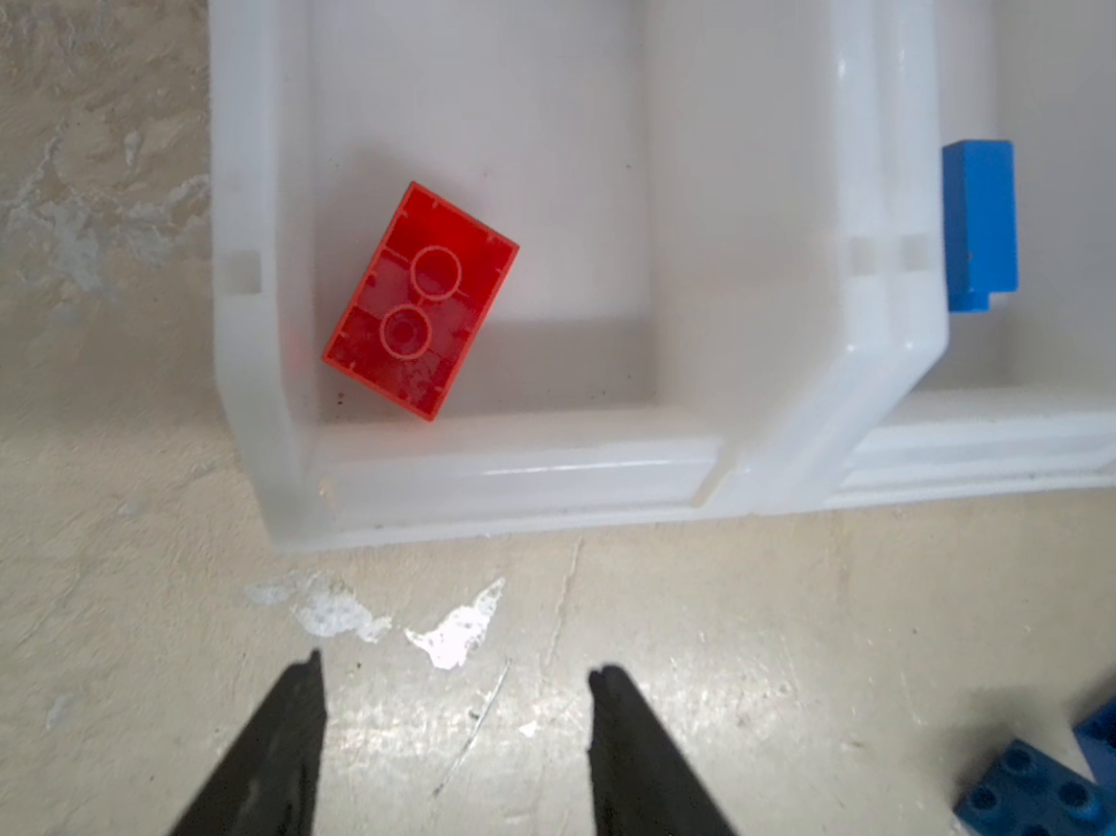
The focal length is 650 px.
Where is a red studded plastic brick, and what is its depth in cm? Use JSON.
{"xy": [437, 271], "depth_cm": 16.2}
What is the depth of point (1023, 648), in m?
0.207
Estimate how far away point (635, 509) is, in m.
0.157
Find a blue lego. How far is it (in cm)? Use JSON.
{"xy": [1050, 825], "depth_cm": 18.5}
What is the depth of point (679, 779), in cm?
7.0
